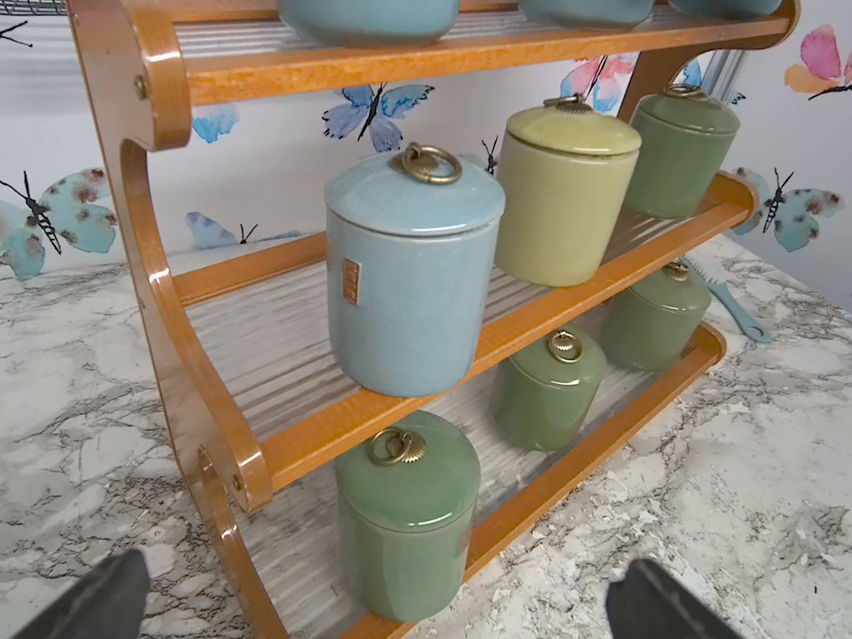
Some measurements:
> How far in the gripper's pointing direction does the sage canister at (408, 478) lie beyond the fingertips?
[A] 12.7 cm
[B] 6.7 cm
A
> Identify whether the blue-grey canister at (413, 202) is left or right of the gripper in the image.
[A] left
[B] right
B
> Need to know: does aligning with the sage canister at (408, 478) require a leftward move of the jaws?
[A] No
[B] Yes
A
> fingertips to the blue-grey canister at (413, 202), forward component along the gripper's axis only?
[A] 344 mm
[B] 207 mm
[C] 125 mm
C
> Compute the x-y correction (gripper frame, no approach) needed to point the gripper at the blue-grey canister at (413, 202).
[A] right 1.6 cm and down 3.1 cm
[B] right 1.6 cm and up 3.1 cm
B
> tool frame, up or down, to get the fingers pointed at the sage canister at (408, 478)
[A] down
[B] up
A
